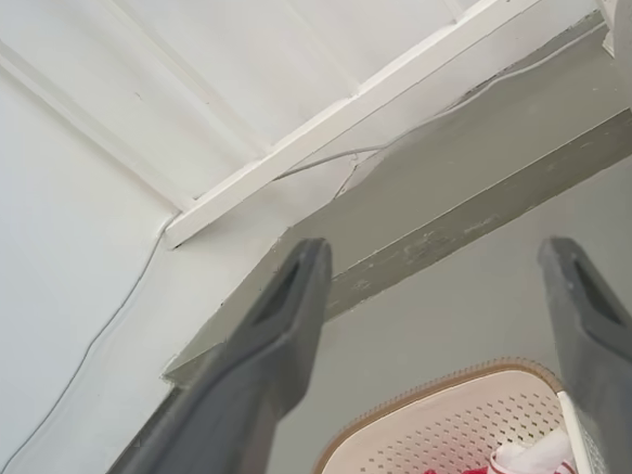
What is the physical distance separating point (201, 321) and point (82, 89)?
471 mm

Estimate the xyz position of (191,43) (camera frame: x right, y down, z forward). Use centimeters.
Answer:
(-23.1, -36.7, 104.8)

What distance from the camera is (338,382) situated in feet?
2.721

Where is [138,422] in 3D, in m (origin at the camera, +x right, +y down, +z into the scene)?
(-0.324, 0.345, 1.085)

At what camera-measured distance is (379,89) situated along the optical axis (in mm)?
812

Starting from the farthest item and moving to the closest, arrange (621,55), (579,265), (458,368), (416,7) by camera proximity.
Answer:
(416,7) > (458,368) > (621,55) > (579,265)

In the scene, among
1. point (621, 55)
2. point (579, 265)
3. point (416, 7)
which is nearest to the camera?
point (579, 265)

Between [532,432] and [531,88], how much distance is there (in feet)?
1.908

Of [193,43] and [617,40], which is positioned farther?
[193,43]

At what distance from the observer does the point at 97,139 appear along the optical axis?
0.934 metres

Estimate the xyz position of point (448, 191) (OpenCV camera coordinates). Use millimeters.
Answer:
(210, -72, 821)

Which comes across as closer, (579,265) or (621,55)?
(579,265)

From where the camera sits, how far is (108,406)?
3.477 feet

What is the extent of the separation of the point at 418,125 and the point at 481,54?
0.607 ft

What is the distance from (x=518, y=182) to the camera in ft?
2.417

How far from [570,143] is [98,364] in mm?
886

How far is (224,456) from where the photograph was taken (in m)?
0.072

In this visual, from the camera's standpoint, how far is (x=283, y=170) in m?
0.935

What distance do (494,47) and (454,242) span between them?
1.358 feet

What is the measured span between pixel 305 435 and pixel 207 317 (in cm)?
38.8

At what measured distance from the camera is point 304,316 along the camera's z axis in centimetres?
9.2

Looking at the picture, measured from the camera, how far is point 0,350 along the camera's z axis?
964 mm

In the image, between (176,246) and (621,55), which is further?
(176,246)
